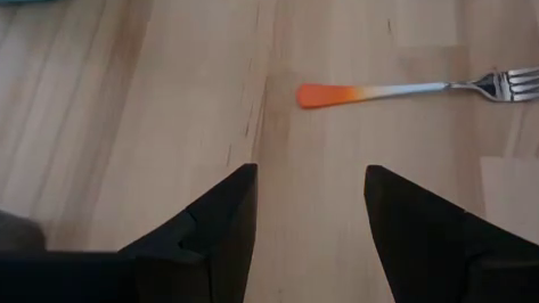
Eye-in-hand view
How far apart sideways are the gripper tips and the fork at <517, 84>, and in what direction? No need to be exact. Right: 0.14 m
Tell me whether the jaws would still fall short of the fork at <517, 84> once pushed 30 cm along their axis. Nope
